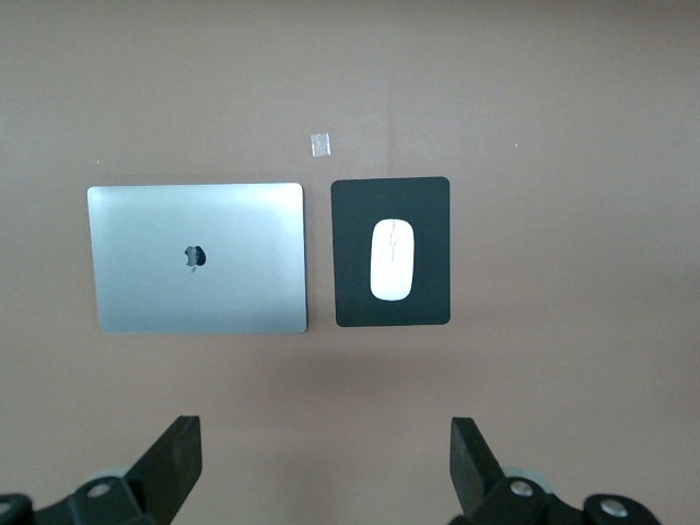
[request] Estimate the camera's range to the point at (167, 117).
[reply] Roughly 57.9 cm.
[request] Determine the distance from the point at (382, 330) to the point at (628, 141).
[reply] Roughly 42.1 cm.
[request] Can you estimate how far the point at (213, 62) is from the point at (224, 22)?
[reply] Roughly 5.4 cm.
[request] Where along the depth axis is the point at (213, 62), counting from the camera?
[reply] Roughly 56.8 cm.
